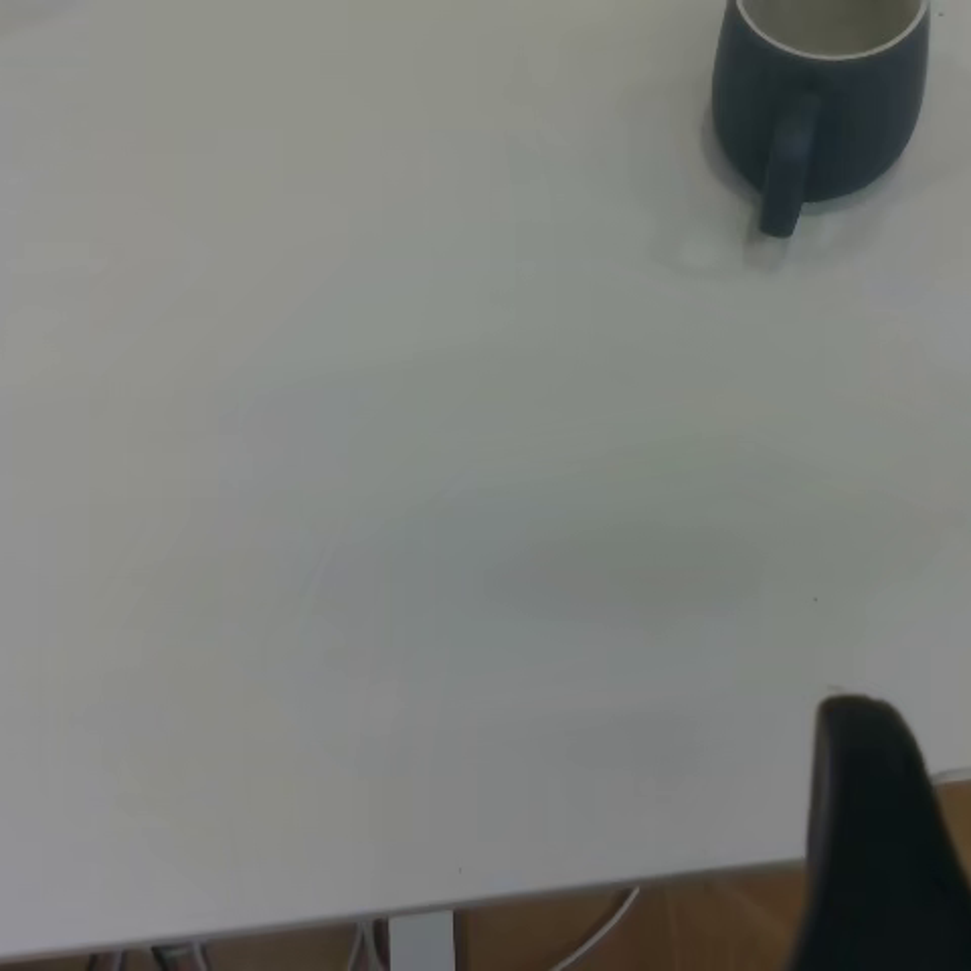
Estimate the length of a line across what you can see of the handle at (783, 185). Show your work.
Physical span ≈ 6.0 cm
Endpoints: (774, 236), (802, 93)
Span in pixels = √((802 - 774)² + (236 - 93)²) = 146 px
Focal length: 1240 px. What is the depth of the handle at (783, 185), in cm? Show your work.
Distance = focal length × physical span / span in pixels = 1240 × 6.0 / 146 = 51.0 cm
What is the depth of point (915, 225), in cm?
52.7
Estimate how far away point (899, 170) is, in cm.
53.9
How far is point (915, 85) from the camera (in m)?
0.506
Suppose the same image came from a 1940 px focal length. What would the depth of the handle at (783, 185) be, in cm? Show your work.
Distance = focal length × physical span / span in pixels = 1940 × 6.0 / 146 = 79.7 cm
